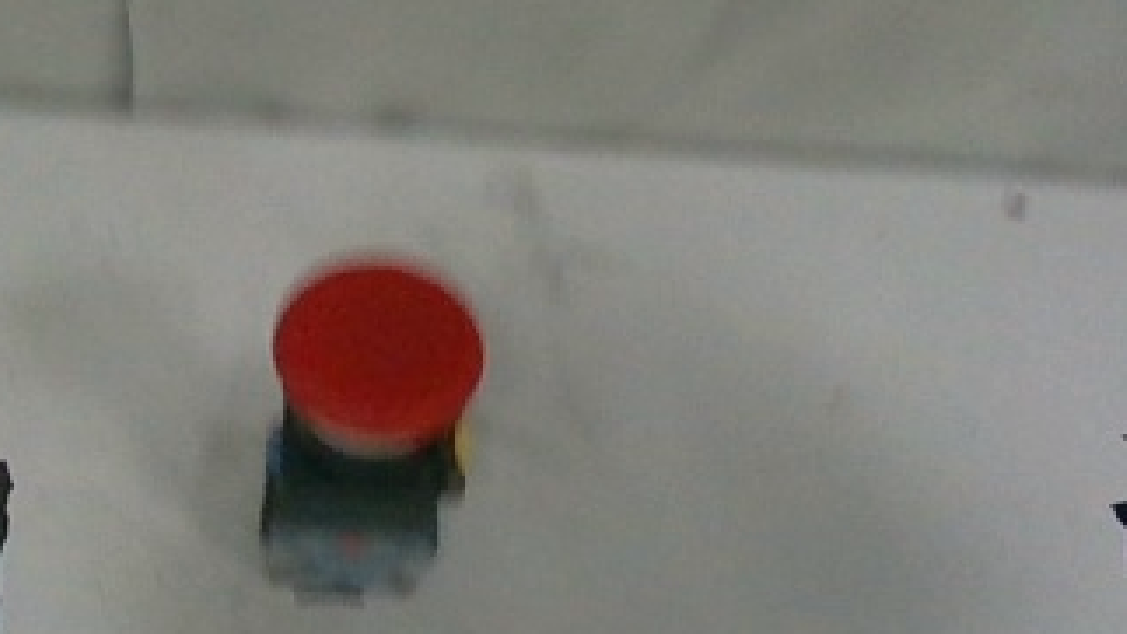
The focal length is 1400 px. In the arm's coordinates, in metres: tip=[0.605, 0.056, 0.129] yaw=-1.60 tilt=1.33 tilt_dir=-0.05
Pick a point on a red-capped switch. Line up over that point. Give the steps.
Red-capped switch: pixel (376, 355)
Spot straight below the gripper: below the picture
Gap right in the picture ≈ -0.001 m
Gap up in the picture ≈ 0.099 m
Picture right, in the arm's axes = (cos(yaw), sin(yaw)) = (cos(-1.60), sin(-1.60)) = (-0.029, -1.000)
Picture up, in the arm's axes = (-sin(yaw), cos(yaw)) = (1.000, -0.029)
Move = gap right * picture right + gap up * picture up = -0.001 * (-0.029, -1.000) + 0.099 * (1.000, -0.029) = (0.099, -0.002) m
New position = tip + move = (0.605, 0.056) + (0.099, -0.002) = (0.704, 0.054) m
Length of the move = sqrt(0.099^2 + (-0.002)^2) = 0.099 m
Lined up already (within 0.02 m)? 0.099 >= 0.02, so no
